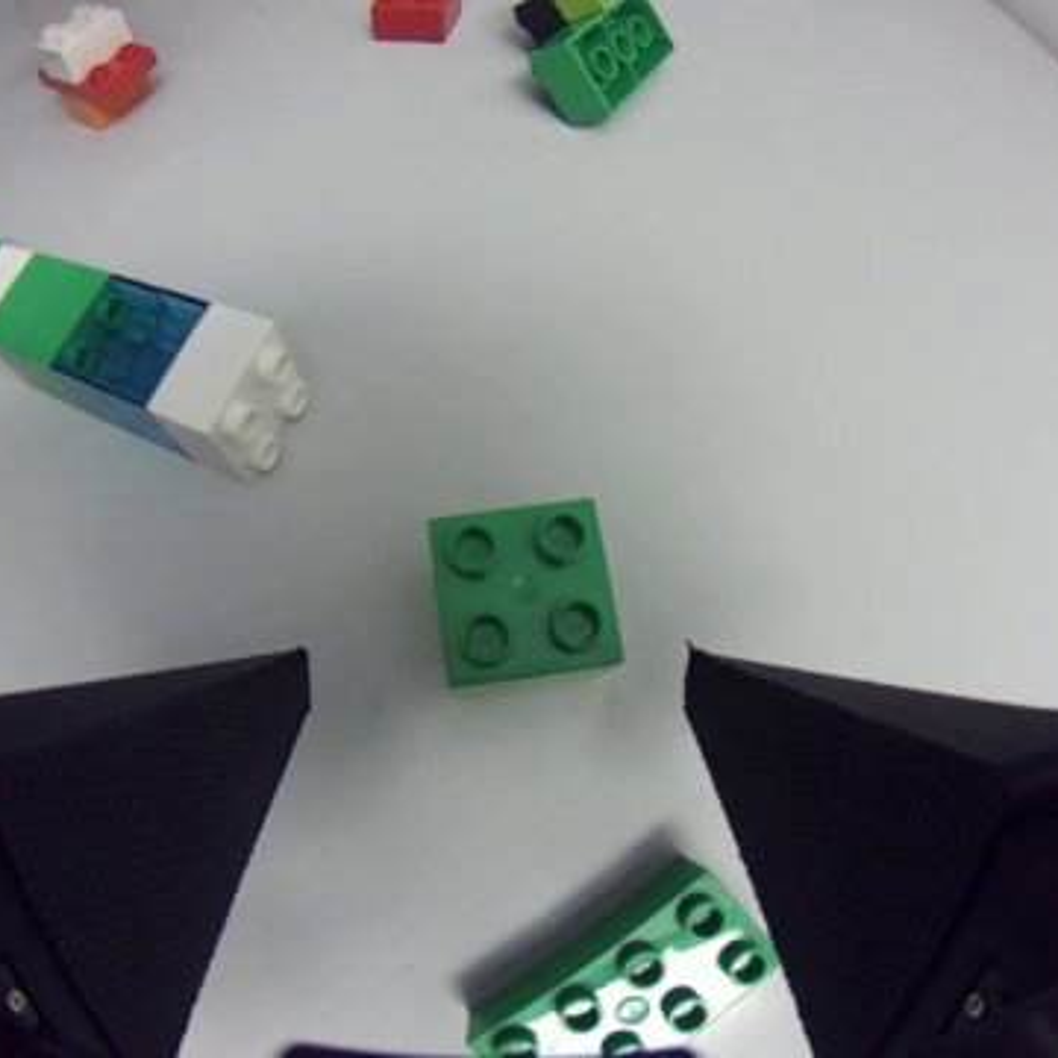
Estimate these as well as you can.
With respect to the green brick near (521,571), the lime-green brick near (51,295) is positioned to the left in the frame.
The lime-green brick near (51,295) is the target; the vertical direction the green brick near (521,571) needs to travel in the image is up.
